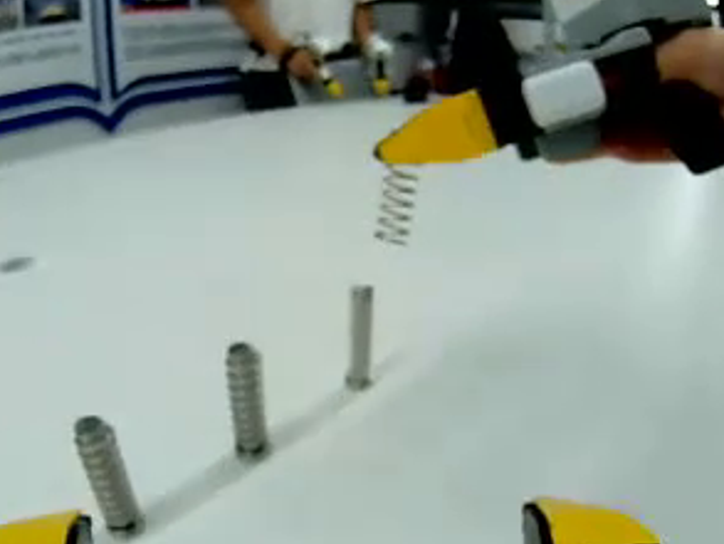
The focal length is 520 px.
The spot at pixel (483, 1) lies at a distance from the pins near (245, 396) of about 108 inches.
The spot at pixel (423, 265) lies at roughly 17 inches from the camera.
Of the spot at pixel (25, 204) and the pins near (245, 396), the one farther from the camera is the spot at pixel (25, 204).
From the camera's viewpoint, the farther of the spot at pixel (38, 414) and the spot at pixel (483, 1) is the spot at pixel (483, 1).
